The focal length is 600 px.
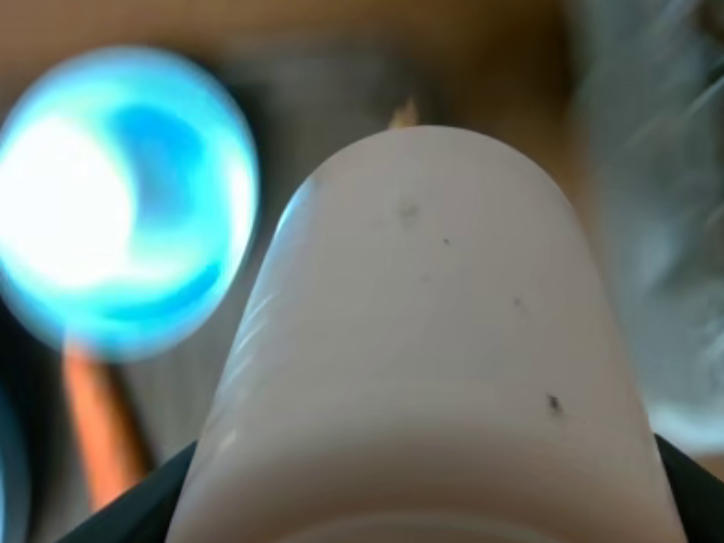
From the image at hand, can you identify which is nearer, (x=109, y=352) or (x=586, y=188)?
(x=586, y=188)

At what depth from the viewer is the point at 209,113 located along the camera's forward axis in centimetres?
26.9

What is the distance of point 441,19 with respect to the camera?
30.6 cm

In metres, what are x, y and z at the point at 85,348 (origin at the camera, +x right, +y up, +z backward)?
(-0.141, -0.040, -0.318)

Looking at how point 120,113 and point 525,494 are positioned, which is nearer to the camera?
point 525,494

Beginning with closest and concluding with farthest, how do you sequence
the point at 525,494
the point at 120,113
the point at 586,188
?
the point at 525,494
the point at 120,113
the point at 586,188

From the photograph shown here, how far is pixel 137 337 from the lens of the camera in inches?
10.93

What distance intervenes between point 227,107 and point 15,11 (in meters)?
0.13

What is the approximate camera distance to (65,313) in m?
0.28

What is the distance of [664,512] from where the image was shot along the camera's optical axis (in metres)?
0.06

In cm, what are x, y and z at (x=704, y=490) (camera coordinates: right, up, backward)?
(4.2, -2.7, -6.9)

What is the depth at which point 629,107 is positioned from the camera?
0.28 m

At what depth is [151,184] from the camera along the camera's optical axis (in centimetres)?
24.3

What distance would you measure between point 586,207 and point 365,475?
10.18 inches

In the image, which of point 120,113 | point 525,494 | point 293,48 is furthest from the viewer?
point 293,48

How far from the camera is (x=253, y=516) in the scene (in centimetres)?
6.4

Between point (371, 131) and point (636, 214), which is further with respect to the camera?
point (371, 131)

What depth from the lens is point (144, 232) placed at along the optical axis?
9.09 inches

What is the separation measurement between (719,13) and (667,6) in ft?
0.08

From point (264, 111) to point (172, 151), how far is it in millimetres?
66

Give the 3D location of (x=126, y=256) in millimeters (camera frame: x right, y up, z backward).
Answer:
(-89, 6, -233)

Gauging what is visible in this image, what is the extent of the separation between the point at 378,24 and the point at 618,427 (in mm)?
283

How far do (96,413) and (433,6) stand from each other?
268 mm
